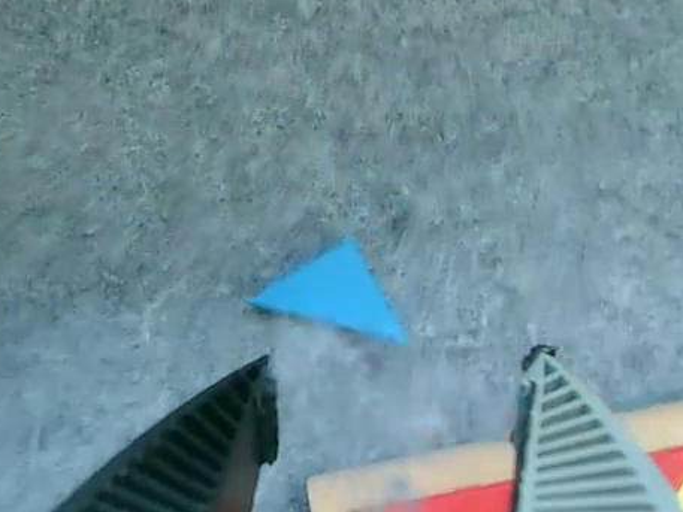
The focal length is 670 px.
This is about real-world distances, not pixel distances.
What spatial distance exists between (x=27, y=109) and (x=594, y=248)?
173 mm

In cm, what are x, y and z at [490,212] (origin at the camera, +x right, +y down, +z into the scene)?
(4.4, -1.3, 20.3)

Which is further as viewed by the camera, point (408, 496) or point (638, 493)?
point (408, 496)

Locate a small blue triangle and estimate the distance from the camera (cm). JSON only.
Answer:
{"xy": [335, 294], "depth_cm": 18.9}

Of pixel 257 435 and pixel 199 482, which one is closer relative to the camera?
pixel 199 482

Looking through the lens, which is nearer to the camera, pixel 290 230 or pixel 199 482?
pixel 199 482

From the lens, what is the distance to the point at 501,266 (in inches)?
7.92

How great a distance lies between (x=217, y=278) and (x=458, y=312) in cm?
7.1

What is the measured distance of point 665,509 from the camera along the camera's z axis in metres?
0.087

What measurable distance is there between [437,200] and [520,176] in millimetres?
26

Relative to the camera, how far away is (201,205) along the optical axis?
7.86 inches

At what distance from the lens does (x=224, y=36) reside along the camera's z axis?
0.675ft

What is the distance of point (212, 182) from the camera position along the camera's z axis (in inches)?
7.90

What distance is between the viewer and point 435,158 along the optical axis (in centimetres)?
20.4

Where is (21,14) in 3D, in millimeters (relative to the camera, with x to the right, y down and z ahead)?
(-97, -73, 204)

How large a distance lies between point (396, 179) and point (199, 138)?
0.060 meters

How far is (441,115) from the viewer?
206mm

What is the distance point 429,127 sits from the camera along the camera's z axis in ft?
0.673
